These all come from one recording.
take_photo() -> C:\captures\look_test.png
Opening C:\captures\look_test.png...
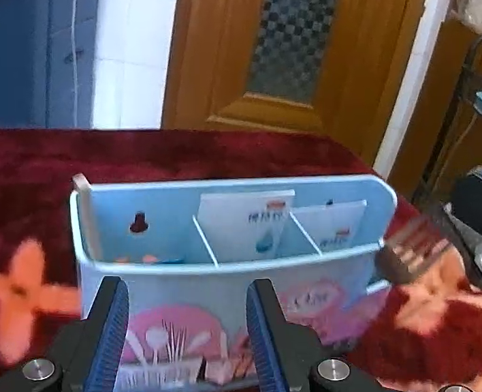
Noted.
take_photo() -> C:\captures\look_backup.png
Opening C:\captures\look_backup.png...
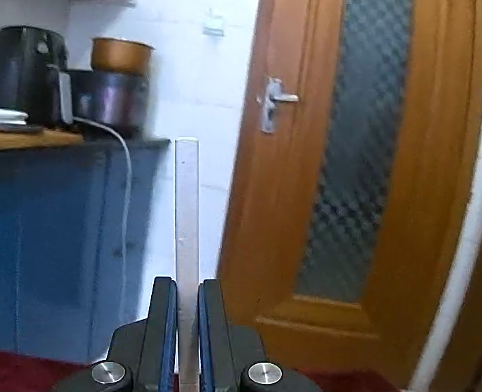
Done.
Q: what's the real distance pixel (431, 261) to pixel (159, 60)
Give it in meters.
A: Looks like 1.240 metres.
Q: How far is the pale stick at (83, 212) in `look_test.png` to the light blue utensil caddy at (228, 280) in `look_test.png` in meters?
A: Close to 0.075 metres.
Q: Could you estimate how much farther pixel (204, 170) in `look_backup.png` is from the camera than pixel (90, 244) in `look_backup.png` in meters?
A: 0.373 metres.
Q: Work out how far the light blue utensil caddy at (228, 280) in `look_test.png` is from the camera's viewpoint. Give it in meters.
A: 0.174 metres, roughly.
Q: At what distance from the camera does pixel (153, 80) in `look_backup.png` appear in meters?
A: Somewhere near 1.515 metres.
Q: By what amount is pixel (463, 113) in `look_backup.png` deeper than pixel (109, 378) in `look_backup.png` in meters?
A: Roughly 1.233 metres.
